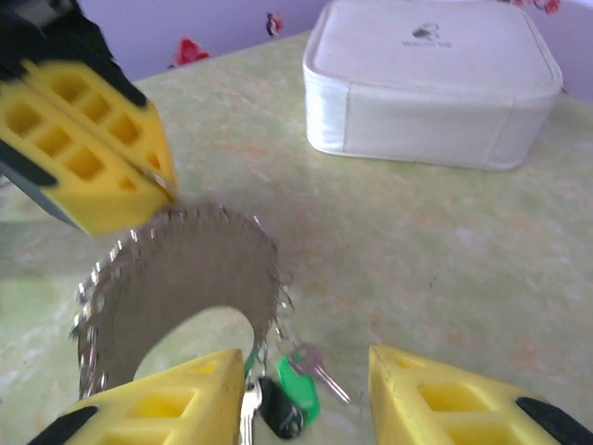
Prompt: I need the approach-axis distance from the fingertips to the keys @ (298, 394). [millimetres] Tell me briefly.
Response: Approximately 102 mm.

Prompt: If I want the jaws centered on the keys @ (298, 394) vertically in the wrist view, how far up or down do I go? [millimetres] Answer in a sentence.
Response: Move 134 mm down.

Prompt: The gripper needs to line up with the keys @ (298, 394); what side-to-side move does that take? [millimetres] Answer in a sentence.
Response: It comes to 2 mm left.

